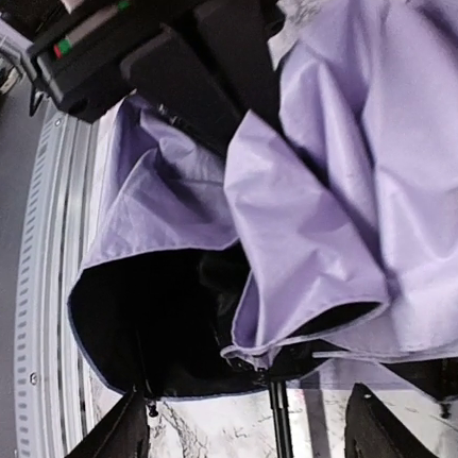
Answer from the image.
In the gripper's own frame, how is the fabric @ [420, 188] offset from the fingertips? Right: 3.7 cm, up: 6.3 cm, forward: 0.7 cm
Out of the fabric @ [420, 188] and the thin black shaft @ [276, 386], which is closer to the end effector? The thin black shaft
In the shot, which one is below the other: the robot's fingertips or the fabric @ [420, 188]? The robot's fingertips
